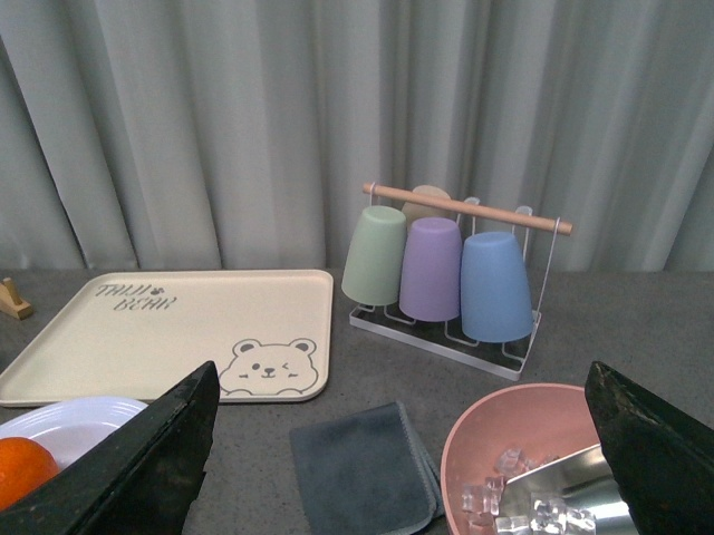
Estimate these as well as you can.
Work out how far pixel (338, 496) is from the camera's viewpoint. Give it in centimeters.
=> 39.0
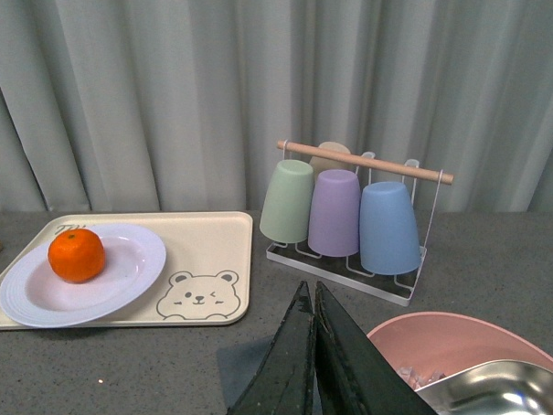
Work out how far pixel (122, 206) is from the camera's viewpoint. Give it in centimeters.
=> 73.2
